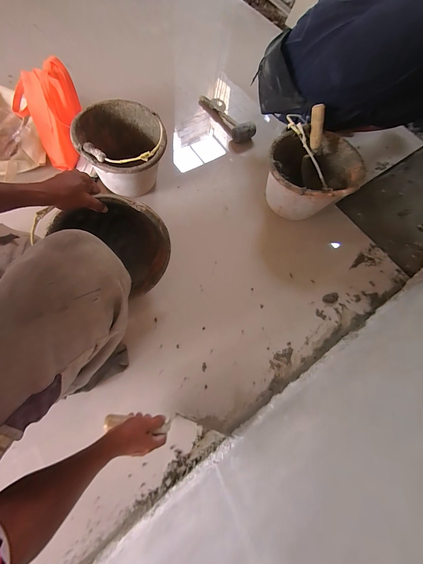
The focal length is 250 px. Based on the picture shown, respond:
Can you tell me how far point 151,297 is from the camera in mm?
734

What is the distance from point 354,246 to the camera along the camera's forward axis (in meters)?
0.886

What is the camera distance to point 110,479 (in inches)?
23.43

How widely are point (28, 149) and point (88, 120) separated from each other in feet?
0.888

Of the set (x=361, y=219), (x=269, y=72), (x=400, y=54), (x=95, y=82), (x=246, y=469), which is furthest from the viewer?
(x=95, y=82)

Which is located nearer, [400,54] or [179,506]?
[179,506]

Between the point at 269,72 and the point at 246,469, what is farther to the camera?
the point at 269,72

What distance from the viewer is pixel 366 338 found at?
2.150 ft

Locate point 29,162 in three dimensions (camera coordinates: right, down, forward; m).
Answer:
(-0.629, -0.413, 0.773)

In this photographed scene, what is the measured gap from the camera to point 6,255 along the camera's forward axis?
493 millimetres

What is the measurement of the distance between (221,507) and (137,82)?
166.9cm

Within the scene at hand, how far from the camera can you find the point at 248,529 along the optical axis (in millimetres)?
351

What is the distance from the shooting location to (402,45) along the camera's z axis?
0.551m

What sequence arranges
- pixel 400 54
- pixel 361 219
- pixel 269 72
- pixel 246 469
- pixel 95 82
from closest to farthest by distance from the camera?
1. pixel 246 469
2. pixel 400 54
3. pixel 269 72
4. pixel 361 219
5. pixel 95 82

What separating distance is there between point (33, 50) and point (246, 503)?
1963 millimetres

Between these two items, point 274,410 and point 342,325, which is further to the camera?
point 342,325

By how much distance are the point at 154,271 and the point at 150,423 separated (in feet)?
1.149

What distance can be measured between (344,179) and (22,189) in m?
0.889

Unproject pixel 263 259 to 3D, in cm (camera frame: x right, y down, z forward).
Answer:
(16.9, -8.3, 84.2)

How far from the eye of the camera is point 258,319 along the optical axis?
0.766 metres

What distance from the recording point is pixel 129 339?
693 mm

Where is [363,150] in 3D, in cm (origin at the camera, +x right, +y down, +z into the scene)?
(64.4, -56.8, 107.0)

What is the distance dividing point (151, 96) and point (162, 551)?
166.1cm
